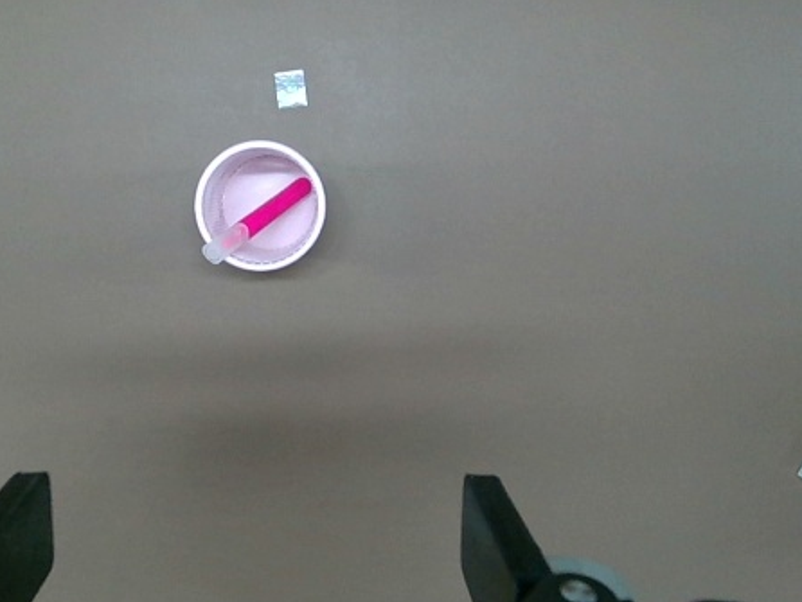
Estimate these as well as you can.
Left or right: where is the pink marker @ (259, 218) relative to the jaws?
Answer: left
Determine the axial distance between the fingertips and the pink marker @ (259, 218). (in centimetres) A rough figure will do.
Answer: 36 centimetres
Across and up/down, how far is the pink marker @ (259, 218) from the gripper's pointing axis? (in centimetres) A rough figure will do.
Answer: left 2 centimetres and up 4 centimetres
